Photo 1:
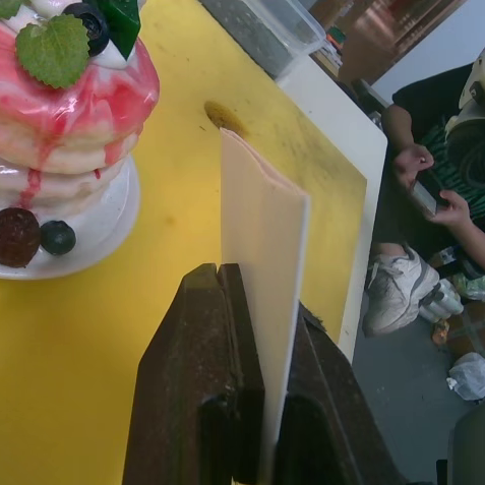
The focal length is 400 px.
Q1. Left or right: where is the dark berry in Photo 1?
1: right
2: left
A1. 2

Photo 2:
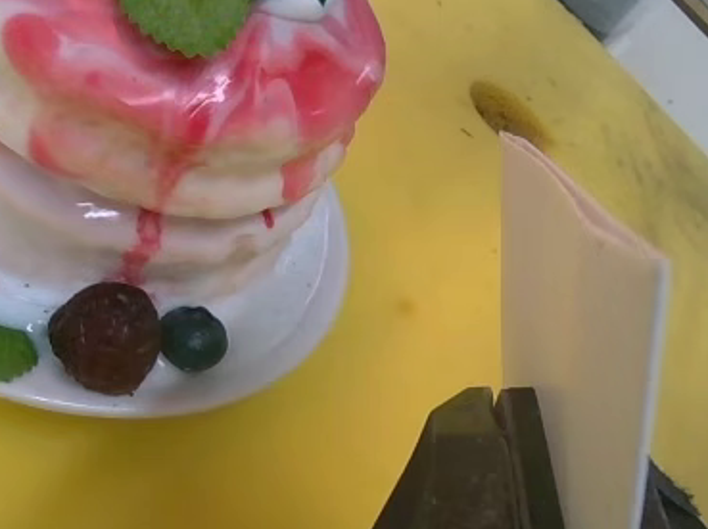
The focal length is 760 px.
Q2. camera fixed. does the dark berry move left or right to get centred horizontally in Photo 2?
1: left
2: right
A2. 2

